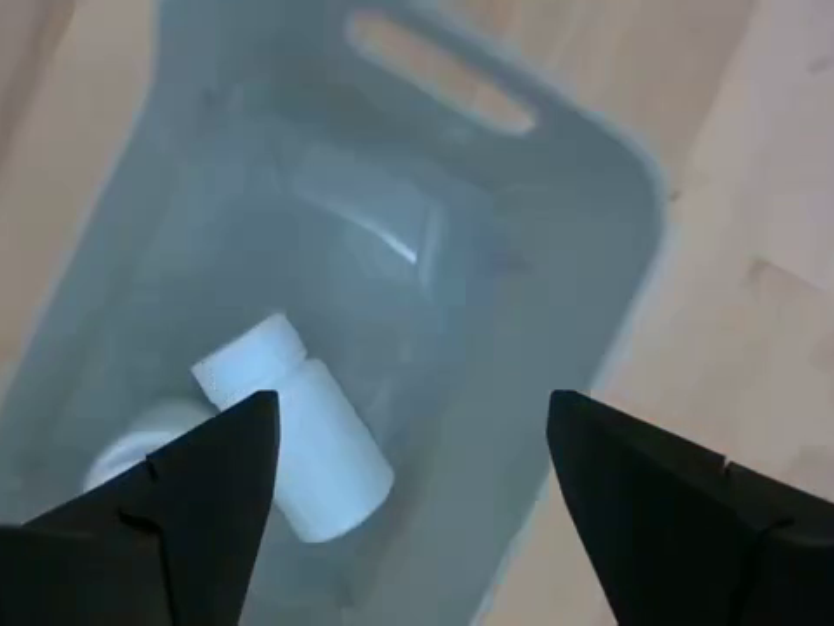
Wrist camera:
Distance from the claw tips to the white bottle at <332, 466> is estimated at 78 mm.
